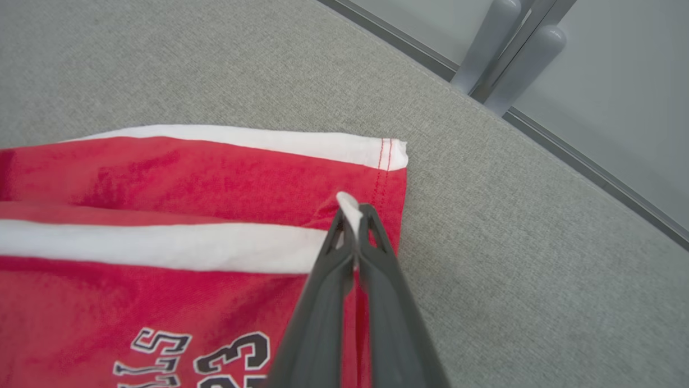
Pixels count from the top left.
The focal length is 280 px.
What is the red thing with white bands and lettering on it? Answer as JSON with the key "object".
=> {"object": "garment"}
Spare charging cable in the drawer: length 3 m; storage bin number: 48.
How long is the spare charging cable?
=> 3 m
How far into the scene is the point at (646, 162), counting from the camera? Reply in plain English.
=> 34.0 cm or so.
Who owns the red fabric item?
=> Can't tell from the photo
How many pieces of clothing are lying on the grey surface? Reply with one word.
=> One
